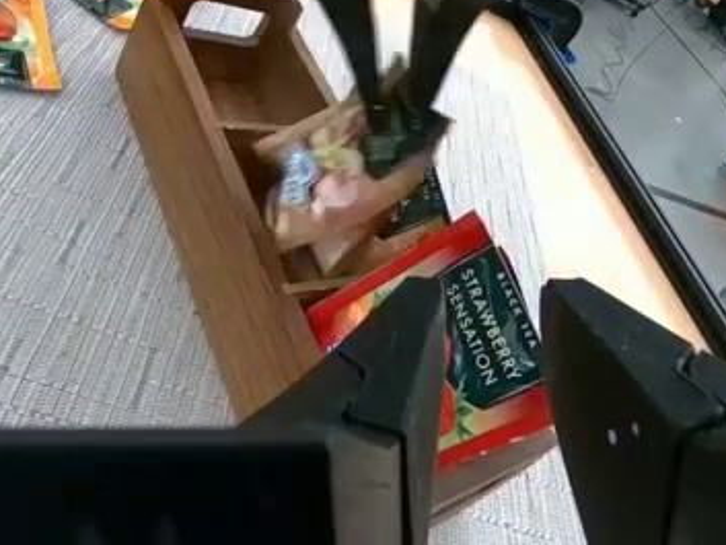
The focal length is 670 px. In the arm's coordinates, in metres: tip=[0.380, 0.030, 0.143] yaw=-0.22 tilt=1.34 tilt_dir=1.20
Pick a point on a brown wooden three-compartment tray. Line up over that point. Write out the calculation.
Brown wooden three-compartment tray: pixel (188, 155)
Where the gripper would land: below the picture
Gap right in the picture ≈ -0.055 m
Gap up in the picture ≈ 0.140 m
Picture right, in the arm's axes = (cos(yaw), sin(yaw)) = (cos(-0.22), sin(-0.22)) = (0.976, -0.218)
Picture up, in the arm's axes = (-sin(yaw), cos(yaw)) = (0.218, 0.976)
Move = gap right × picture right + gap up × picture up = -0.055 × (0.976, -0.218) + 0.140 × (0.218, 0.976) = (-0.023, 0.149) m
Target = tip + move = (0.380, 0.030) + (-0.023, 0.149) = (0.357, 0.179) m
Distance to move = √((-0.023)² + 0.149²) = 0.151 m
Lined up before the move (within 0.02 m)? 0.151 ≥ 0.02, so no
